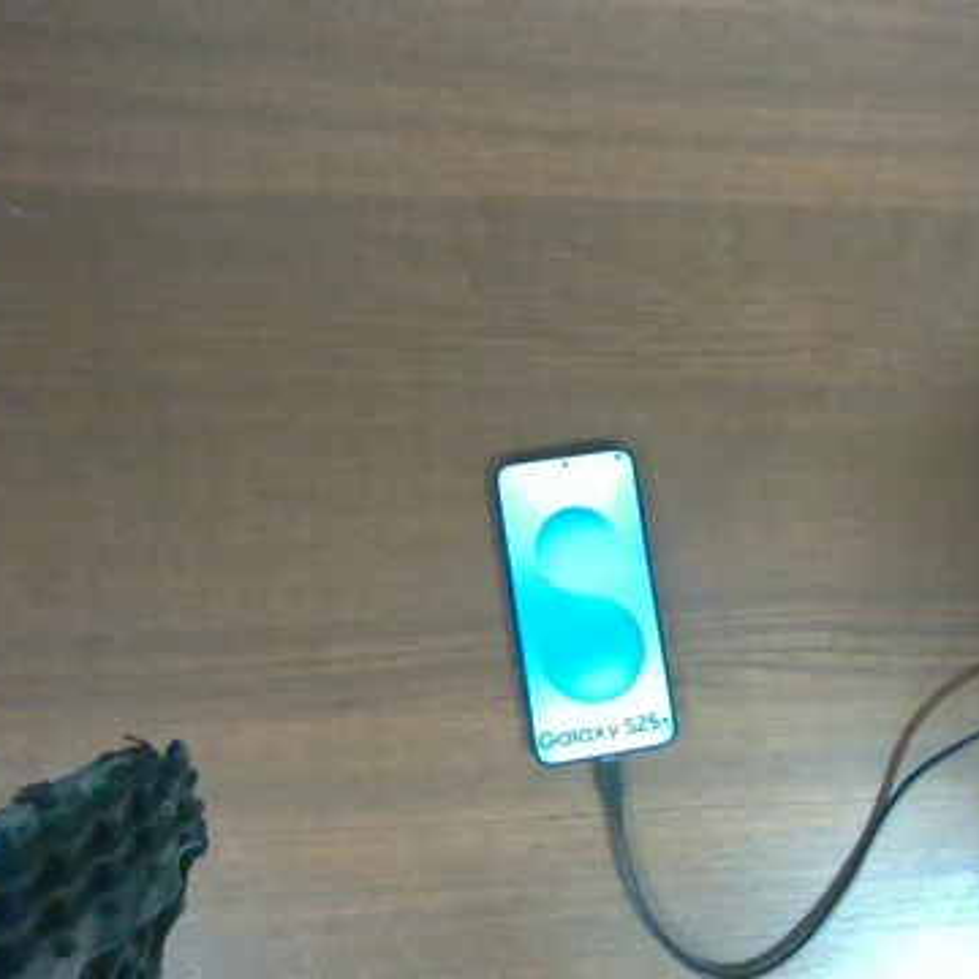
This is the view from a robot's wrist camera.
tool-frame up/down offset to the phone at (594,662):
Down 21.0 centimeters.
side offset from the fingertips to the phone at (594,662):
Left 1.1 centimeters.
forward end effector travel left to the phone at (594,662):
30.4 centimeters.
